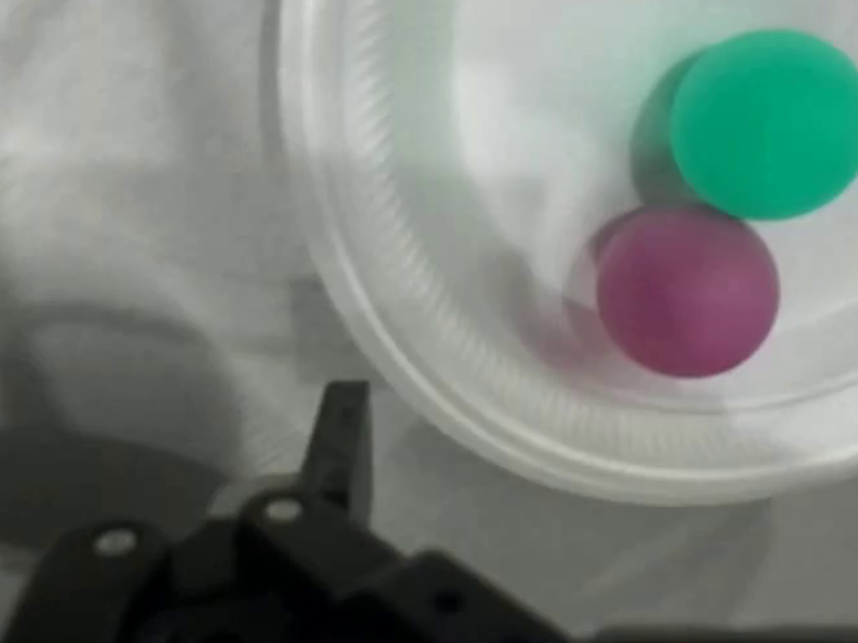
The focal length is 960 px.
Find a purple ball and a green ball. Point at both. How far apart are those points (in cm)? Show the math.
Purple ball: pixel (687, 292), depth ~ 20.3 cm
Green ball: pixel (773, 123), depth ~ 19.8 cm
Difference in the image plane ~ 3.8 cm
Depth difference = 20.3 - 19.8 = 0.5 cm
Straight-line distance = sqrt(difference in the image plane**2 + depth difference**2) = sqrt(3.8**2 + 0.5**2) = 3.8 cm
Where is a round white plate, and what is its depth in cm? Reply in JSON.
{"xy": [353, 208], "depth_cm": 19.3}
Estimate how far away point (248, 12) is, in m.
0.19
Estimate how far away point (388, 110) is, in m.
0.19
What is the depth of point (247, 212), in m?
0.21
